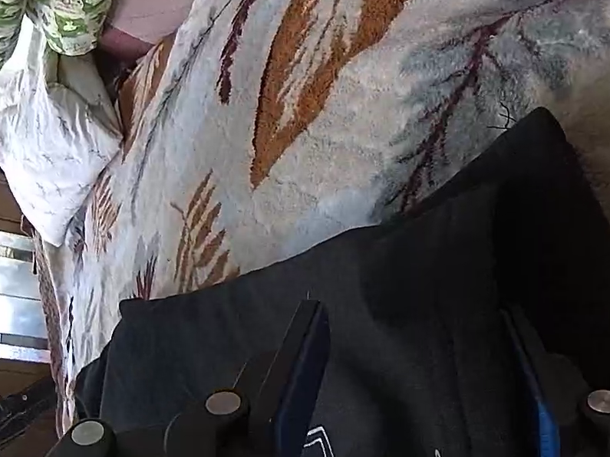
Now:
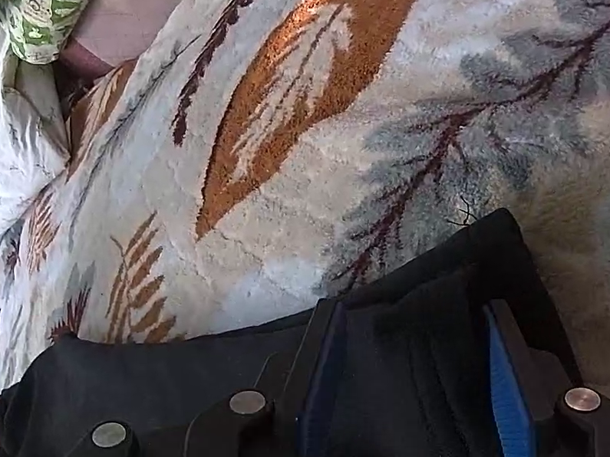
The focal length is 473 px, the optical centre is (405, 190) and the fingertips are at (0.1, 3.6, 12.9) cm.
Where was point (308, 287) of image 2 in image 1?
[363, 216]
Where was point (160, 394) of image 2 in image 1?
[226, 332]
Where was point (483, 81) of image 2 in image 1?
out of view
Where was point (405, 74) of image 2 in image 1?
out of view
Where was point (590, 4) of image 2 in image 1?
out of view
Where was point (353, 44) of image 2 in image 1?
out of view
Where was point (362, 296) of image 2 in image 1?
[402, 220]
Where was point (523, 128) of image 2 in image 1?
[551, 28]
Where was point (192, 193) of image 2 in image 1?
[243, 146]
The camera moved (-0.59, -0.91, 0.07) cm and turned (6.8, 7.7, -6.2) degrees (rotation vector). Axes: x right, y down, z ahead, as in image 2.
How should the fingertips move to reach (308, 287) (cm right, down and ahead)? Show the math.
Same point in image 1: (363, 216)
Lens distortion: too large to triangulate
Estimated depth ≈ 17.6 cm
Right of the camera = (x − centre x) × depth / focal length = (308 − 405) × 17.6 / 473 = -3.6 cm
Down from the camera = (y − centre y) × depth / focal length = (287 − 190) × 17.6 / 473 = 3.6 cm
Offset = (right, down, depth) − fingertips = (-3.6, 3.6, 17.6) − (0.1, 3.6, 12.9) = (-3.7, 0.0, 4.7) cm
Would closing now pinch that exact spot? no
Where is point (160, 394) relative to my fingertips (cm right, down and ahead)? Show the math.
Same point in image 1: (226, 332)
Lens distortion: too large to triangulate
Estimated depth ≈ 16.0 cm
Right of the camera ≈ -9.9 cm
Down from the camera ≈ 8.3 cm
Offset = (right, down, depth) − fingertips = (-9.9, 8.3, 16.0) − (0.1, 3.6, 12.9) = (-10.0, 4.7, 3.1) cm
Would closing now pinch that exact spot? no
